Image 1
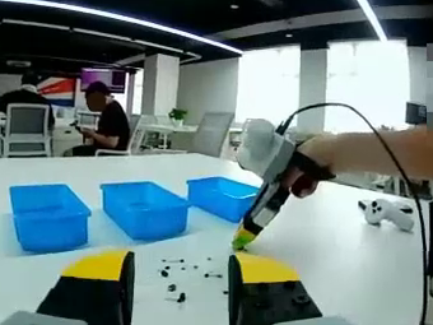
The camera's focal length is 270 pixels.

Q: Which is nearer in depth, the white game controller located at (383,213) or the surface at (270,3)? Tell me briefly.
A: Going with the white game controller located at (383,213).
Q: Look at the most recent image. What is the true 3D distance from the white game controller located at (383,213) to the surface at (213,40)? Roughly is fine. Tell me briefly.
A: 449 centimetres or so.
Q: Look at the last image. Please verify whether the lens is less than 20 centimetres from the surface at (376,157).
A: No.
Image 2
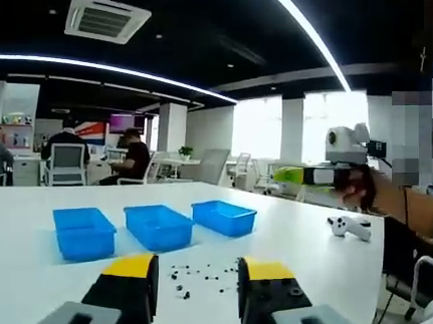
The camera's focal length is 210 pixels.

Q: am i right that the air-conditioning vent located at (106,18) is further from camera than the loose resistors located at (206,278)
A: Yes.
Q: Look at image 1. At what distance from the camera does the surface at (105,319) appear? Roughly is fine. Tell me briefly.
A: 6 centimetres.
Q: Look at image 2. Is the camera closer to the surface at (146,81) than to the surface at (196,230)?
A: No.
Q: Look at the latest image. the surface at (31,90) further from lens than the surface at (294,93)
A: No.
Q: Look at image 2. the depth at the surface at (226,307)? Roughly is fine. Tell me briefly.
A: Somewhere near 25 centimetres.
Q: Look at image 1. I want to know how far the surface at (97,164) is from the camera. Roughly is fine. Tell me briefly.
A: Approximately 96 centimetres.
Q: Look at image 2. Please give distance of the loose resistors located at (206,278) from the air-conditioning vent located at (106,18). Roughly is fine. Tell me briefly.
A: It's about 257 centimetres.
